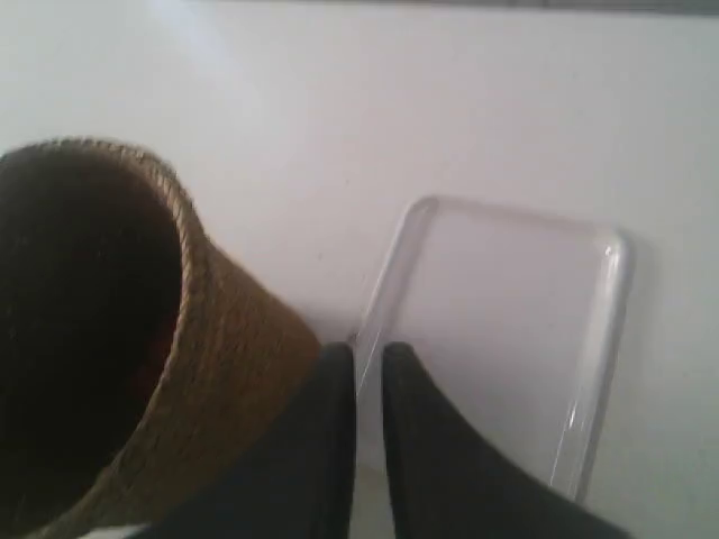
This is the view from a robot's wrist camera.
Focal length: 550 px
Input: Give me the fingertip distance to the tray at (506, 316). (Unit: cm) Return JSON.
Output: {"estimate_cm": 37}
